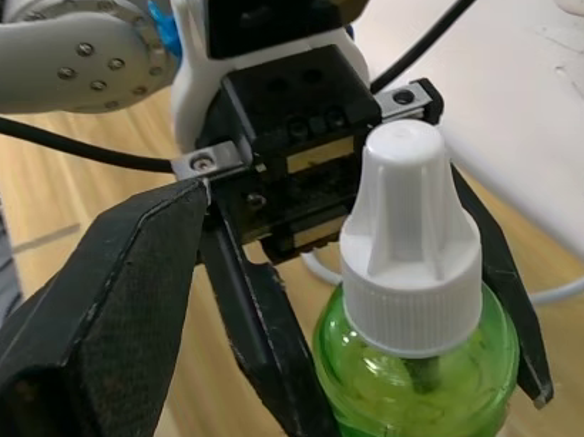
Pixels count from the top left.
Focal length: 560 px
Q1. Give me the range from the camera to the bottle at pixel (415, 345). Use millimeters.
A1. 101 mm

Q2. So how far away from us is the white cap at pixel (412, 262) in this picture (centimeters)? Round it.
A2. 10 cm

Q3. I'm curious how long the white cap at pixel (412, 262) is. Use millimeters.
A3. 44 mm

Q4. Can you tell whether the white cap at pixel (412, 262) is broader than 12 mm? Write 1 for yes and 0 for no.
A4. 1

